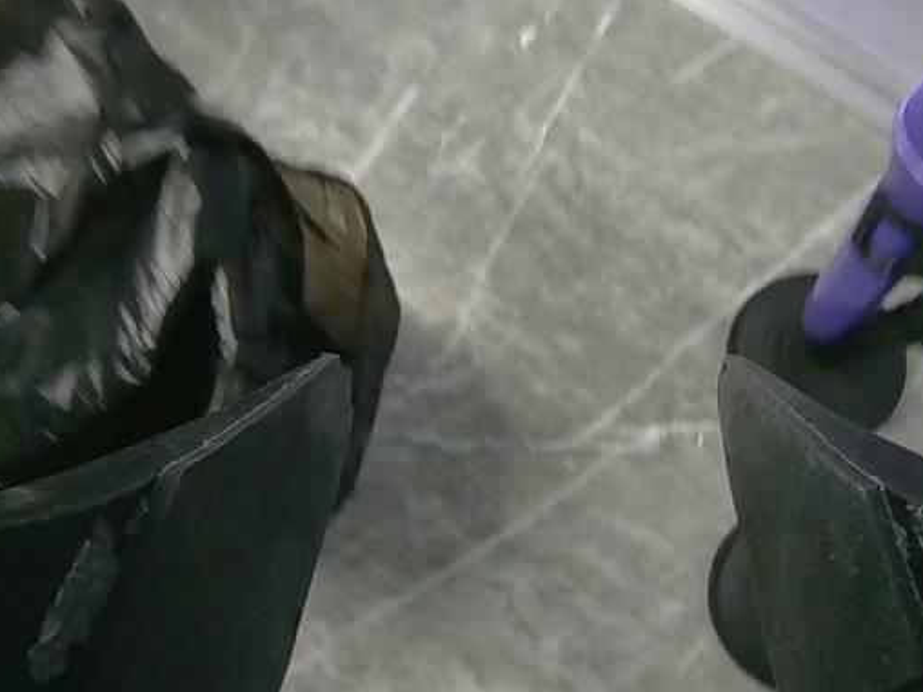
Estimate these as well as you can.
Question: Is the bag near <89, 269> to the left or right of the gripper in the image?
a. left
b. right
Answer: a

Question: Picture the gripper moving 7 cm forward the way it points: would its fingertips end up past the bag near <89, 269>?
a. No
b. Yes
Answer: b

